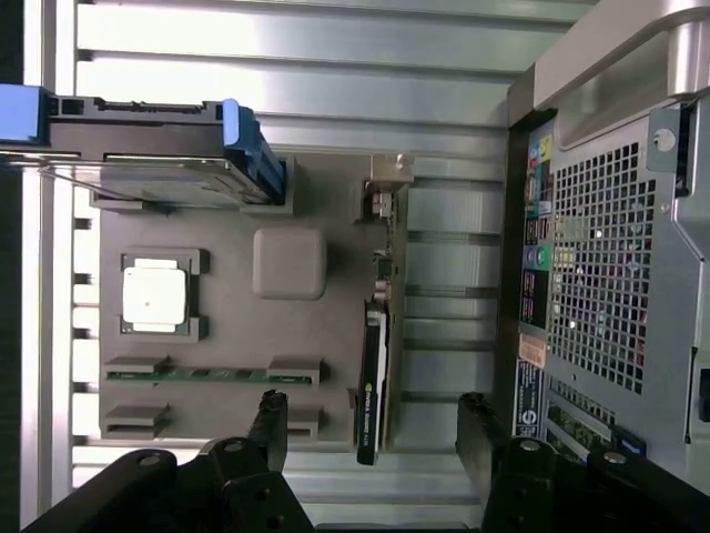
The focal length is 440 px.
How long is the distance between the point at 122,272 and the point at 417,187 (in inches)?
8.48

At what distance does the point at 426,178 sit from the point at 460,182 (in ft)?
0.08

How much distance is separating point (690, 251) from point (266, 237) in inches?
6.31

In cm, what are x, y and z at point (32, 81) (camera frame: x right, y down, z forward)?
(-23.0, -13.6, 30.9)

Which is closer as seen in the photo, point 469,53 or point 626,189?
point 626,189

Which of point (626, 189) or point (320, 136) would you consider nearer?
point (626, 189)

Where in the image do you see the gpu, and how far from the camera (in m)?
(375, 344), 0.241 m

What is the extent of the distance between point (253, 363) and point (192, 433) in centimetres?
6.7

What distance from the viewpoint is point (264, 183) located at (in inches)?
8.86

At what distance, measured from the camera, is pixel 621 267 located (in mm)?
200

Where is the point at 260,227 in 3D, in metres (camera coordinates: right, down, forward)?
(-0.067, -0.032, 0.310)

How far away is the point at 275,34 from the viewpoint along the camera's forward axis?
31.4 centimetres

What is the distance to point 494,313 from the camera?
32.5cm

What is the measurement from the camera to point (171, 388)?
1.024 feet

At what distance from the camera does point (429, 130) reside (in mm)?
319

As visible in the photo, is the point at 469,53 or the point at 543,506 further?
the point at 469,53

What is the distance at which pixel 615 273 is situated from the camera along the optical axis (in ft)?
0.68

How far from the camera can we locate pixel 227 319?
313 mm
